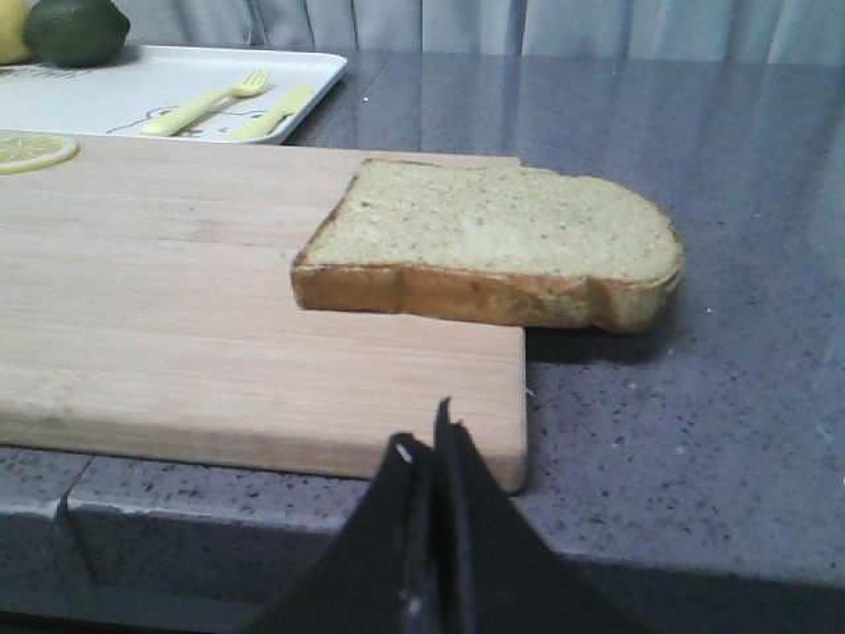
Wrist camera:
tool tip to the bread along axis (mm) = 138
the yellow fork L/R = left
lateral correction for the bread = right
